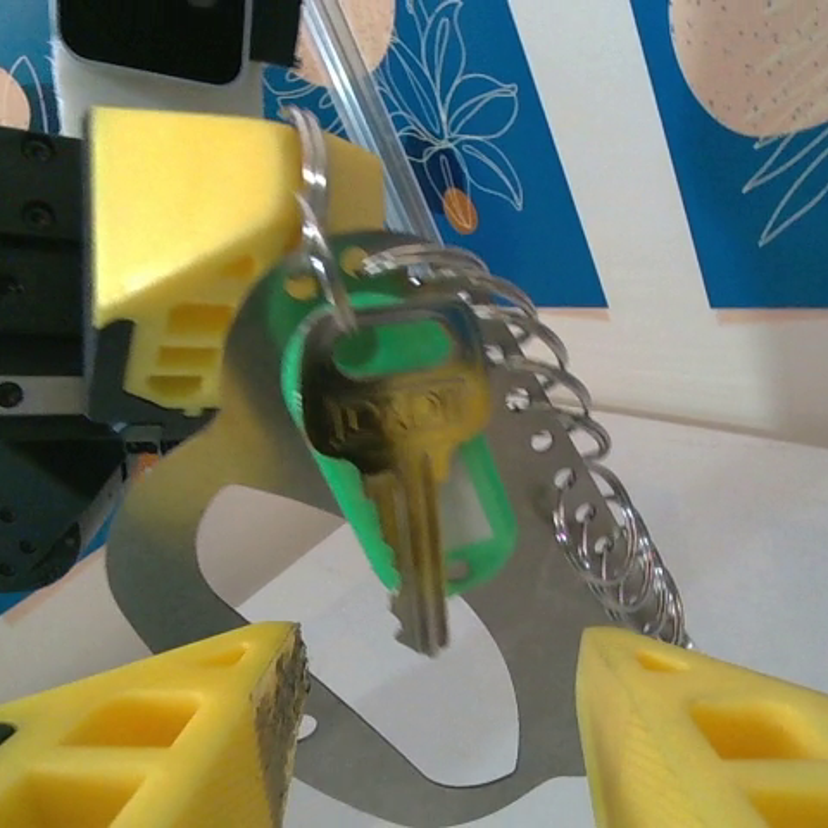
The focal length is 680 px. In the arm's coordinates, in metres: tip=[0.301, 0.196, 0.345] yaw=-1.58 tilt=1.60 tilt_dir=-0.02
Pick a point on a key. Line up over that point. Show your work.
Key: pixel (397, 423)
Where the gripper would land: below the picture
Offset right in the picture ~ 0.006 m
Offset up in the picture ~ 0.013 m
Picture right, in the arm's axes = (cos(yaw), sin(yaw)) = (cos(-1.58), sin(-1.58)) = (-0.009, -1.000)
Picture up, in the arm's axes = (-sin(yaw), cos(yaw)) = (1.000, -0.009)
Move = offset right * picture right + offset up * picture up = 0.006 * (-0.009, -1.000) + 0.013 * (1.000, -0.009) = (0.013, -0.006) m
Goal = tip + move = (0.301, 0.196) + (0.013, -0.006) = (0.314, 0.190) m
Distance to move = sqrt(0.013**2 + (-0.006)**2) = 0.014 m
Lined up before the move (within 0.02 m)? 0.014 < 0.02, so yes
